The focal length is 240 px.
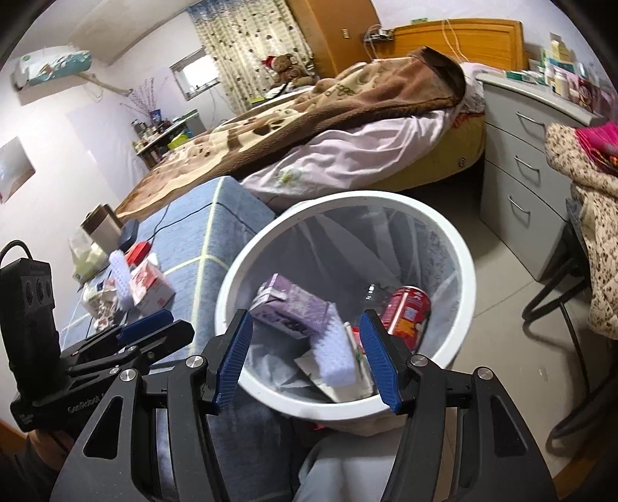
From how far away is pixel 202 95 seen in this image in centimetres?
211.6

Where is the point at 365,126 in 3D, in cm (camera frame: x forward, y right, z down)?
(58.2, 17.6, -36.3)

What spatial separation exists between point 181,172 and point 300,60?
2039 mm

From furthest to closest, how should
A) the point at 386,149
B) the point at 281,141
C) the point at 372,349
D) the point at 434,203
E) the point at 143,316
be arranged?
the point at 434,203, the point at 281,141, the point at 386,149, the point at 143,316, the point at 372,349

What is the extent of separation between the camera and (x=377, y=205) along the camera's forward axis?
0.262 metres

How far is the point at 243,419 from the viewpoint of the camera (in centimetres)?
19.5

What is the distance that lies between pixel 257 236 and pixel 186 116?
2.800m

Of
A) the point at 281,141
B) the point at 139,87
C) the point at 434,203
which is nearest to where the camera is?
the point at 281,141

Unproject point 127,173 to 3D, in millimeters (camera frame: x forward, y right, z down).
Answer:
(1815, -1771, -839)

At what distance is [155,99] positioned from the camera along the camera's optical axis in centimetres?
194.8

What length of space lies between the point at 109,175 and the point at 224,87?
1.536m

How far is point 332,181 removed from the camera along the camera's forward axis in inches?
23.08

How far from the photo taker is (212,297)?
0.272 m

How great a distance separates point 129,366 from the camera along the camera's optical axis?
0.101m

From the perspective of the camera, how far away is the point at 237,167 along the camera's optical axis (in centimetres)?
60.1

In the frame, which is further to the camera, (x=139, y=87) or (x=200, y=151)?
(x=139, y=87)

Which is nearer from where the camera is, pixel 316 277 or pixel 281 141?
pixel 316 277

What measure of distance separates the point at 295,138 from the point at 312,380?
0.585 m

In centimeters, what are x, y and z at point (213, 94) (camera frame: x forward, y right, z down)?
(213.8, -102.7, -186.0)

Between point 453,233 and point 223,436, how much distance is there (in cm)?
27.8

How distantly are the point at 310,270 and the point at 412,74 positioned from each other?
77.6 centimetres

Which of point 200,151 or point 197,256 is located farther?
point 200,151

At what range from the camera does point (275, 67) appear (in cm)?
195.9
